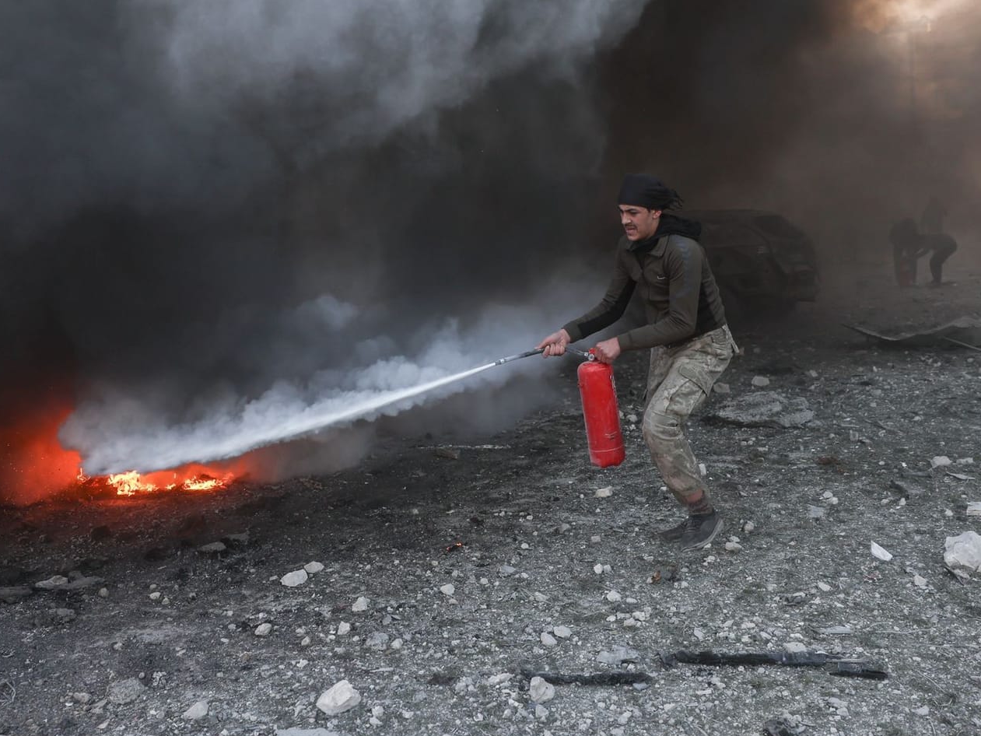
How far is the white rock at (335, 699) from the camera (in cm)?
270.5
